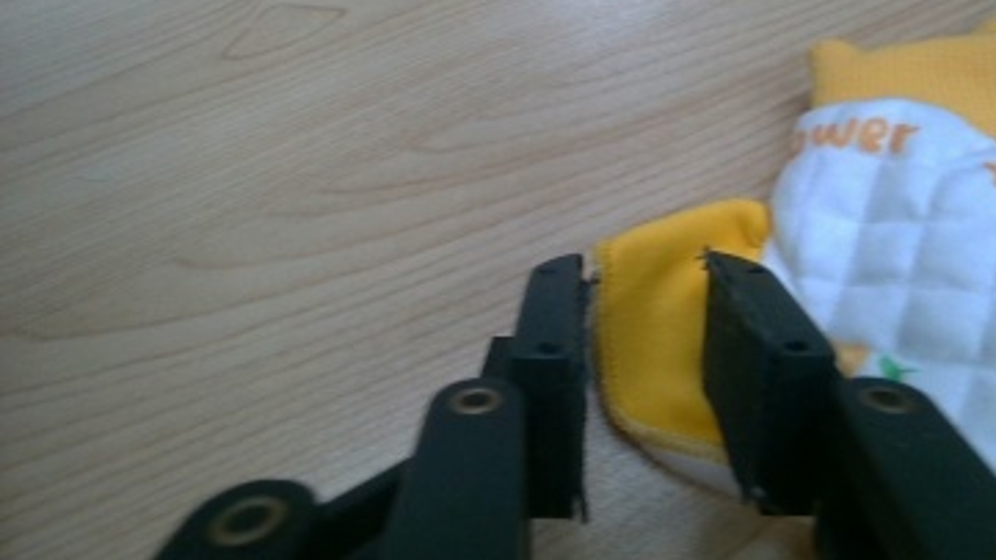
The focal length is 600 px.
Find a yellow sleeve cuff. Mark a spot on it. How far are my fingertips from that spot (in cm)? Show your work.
Where the fingertips would meet: pixel (636, 313), depth ≈ 11.4 cm
Yellow sleeve cuff: pixel (660, 335), depth ≈ 9.5 cm
Ahead = object depth - fingertip depth = 9.5 - 11.4 = -1.9 cm
Right of the fingertips ≈ 0.2 cm
Down from the fingertips ≈ 0.2 cm
Total distance = sqrt(ahead^2 + right^2 + down^2) = sqrt((-1.9)^2 + 0.2^2 + 0.2^2) = 1.9 cm
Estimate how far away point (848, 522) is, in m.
0.066
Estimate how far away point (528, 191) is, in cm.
12.8
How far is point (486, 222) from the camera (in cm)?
12.5
